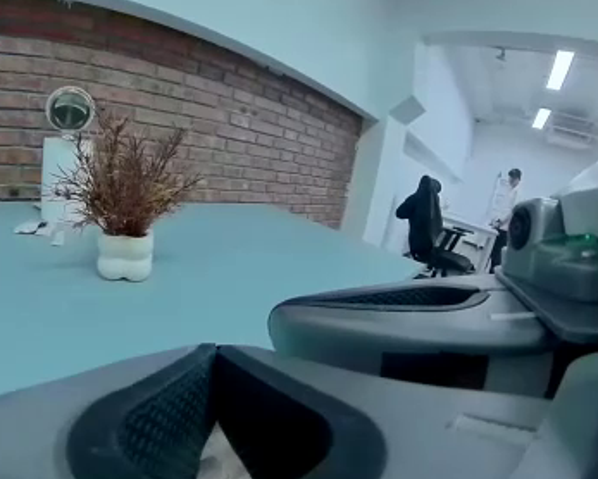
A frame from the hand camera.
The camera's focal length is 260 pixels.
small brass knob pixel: no small brass knob in view
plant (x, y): (121, 209)
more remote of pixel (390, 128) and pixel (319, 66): pixel (390, 128)
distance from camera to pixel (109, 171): 0.274 m
